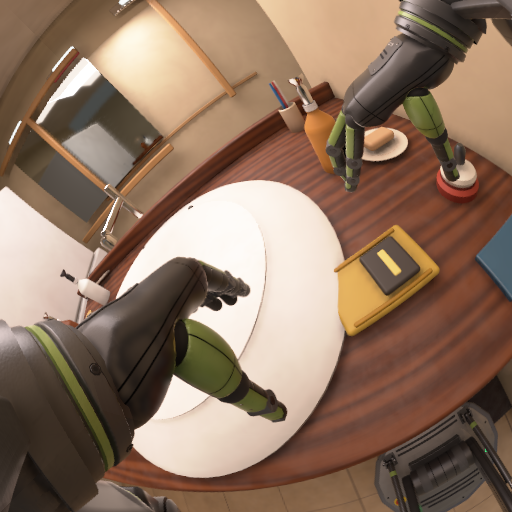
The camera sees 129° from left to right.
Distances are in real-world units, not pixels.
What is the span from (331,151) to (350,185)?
4.2cm

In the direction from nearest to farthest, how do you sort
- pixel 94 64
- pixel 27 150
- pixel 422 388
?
pixel 422 388, pixel 94 64, pixel 27 150

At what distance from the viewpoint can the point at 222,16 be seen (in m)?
1.095

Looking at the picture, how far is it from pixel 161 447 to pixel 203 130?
2.131 metres

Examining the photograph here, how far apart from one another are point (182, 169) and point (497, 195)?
220.9 cm

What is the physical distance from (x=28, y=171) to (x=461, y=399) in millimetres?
2870

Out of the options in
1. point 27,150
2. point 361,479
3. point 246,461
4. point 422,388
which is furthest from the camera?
point 27,150

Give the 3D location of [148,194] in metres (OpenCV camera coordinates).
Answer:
(-1.070, -0.612, 2.040)

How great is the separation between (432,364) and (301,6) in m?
0.989

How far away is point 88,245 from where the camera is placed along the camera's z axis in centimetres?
215.5

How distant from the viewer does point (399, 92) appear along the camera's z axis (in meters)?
0.109

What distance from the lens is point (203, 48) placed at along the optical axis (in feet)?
4.177

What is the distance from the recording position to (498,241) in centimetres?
22.1

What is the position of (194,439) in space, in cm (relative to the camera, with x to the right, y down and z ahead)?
(-10.9, 32.6, 30.2)

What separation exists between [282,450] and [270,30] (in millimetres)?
2451

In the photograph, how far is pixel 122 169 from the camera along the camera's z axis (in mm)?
1701

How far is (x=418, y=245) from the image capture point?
30.6 cm

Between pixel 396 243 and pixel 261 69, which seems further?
pixel 261 69

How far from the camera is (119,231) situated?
2193 mm

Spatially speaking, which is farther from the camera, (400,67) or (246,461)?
(246,461)

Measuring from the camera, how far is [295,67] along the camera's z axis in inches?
61.33

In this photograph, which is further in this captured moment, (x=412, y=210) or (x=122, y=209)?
(x=122, y=209)

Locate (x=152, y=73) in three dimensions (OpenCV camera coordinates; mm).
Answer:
(-843, -1486, 1299)
